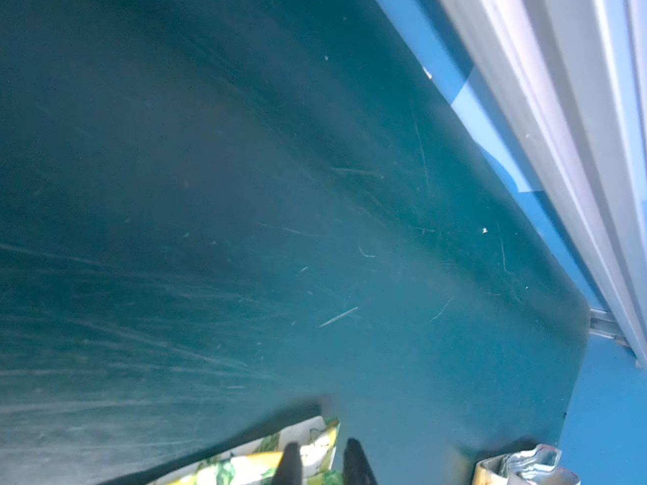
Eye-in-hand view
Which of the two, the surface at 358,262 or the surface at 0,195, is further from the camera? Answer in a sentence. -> The surface at 358,262 is further away.
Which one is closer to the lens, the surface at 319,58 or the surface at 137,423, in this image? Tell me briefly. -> the surface at 137,423
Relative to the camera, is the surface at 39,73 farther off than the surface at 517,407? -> nope
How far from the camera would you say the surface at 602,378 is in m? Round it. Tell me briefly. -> About 0.51 m.
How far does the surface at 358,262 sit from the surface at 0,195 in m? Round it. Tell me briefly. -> Roughly 0.13 m.
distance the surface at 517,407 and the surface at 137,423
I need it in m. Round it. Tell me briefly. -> Just about 0.37 m.
